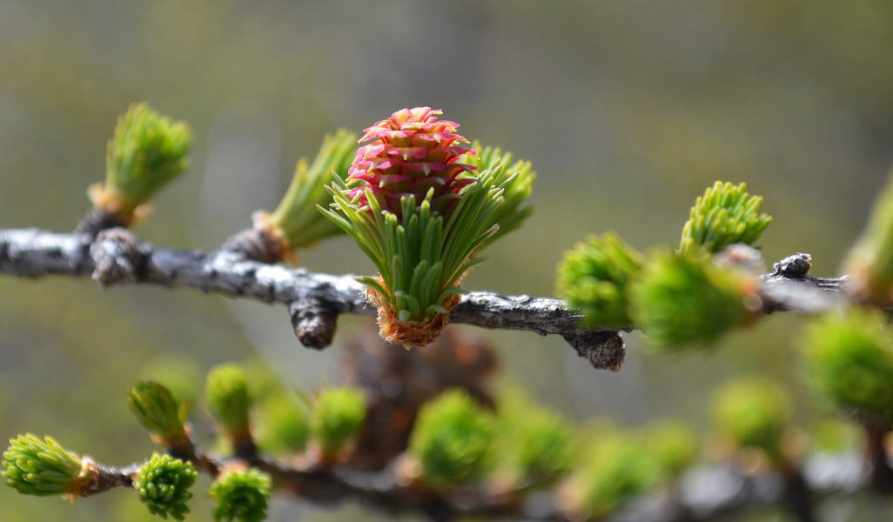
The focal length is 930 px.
[request] Looking at the picture, what's the actual width of the green needle cluster located at (x=420, y=245) (mm)?
[reply] 19mm.
[request] Estimate the distance from the camera to the green bud located at (x=688, y=300).
1) 96mm
2) 52mm
3) 175mm
[reply] 1)
[request] Grasp planning: width of the green bud located at (x=688, y=300) (mm)?
[reply] 12mm.
